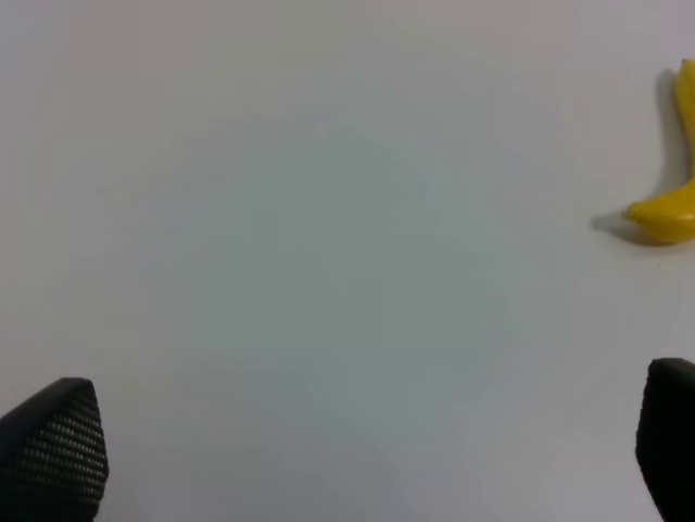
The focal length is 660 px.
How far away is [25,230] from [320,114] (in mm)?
214

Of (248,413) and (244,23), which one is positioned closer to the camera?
(248,413)

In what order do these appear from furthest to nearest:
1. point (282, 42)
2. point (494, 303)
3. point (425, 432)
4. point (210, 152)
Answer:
1. point (282, 42)
2. point (210, 152)
3. point (494, 303)
4. point (425, 432)

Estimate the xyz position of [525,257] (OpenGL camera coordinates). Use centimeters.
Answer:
(11.3, 0.3, -43.1)

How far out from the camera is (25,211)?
16.84 inches

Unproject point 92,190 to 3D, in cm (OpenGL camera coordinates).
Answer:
(-17.0, 4.7, -44.0)

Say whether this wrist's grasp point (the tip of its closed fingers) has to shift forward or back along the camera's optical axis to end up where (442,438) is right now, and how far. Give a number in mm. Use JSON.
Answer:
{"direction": "forward", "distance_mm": 244}

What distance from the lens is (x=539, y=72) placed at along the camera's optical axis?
1.722 ft

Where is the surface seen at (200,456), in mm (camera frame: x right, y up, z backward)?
(-80, -102, -352)

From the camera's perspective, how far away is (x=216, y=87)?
0.496 m

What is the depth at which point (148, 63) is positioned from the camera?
0.506 m

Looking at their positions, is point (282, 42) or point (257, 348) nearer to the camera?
point (257, 348)

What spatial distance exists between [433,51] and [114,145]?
0.255m

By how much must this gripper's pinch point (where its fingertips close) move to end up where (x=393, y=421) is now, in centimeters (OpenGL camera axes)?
(2.0, -6.0, -24.8)

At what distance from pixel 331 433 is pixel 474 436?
0.078 meters

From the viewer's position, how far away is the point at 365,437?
0.362 m

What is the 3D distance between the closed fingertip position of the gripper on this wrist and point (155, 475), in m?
0.262

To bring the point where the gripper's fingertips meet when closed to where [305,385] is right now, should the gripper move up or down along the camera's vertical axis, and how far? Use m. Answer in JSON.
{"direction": "down", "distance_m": 0.042}

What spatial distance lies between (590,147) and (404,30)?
17.7 cm

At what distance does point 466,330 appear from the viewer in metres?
0.400

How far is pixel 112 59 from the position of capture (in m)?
0.506

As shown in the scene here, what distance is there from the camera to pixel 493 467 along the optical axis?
1.173 feet

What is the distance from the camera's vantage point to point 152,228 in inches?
16.78

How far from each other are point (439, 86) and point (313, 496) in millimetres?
317

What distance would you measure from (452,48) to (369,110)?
98 mm

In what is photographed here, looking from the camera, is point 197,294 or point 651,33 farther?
point 651,33

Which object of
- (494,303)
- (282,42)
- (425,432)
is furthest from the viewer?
(282,42)
